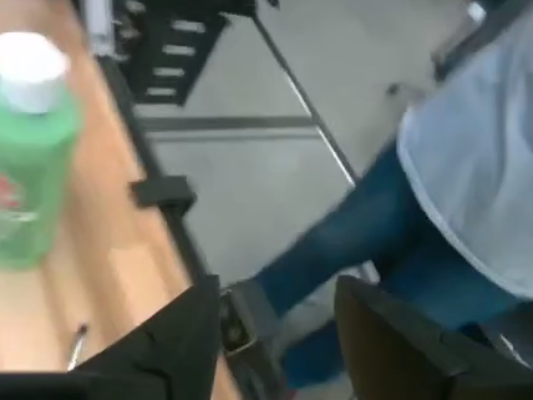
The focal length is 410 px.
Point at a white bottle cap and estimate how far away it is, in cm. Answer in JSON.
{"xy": [29, 62], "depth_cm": 16.6}
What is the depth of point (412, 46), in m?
3.478
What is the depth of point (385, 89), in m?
2.785
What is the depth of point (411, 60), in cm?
329.0
